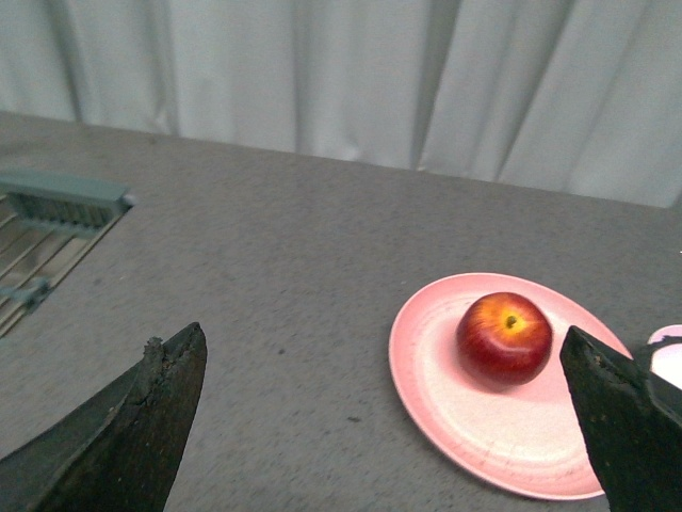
(1) Suppose the picture is shown in a mirror. Does the apple then appear on the right?
Solution: no
(2) Suppose I mirror this picture across its horizontal axis. Would the apple then appear on the left or right?
Solution: right
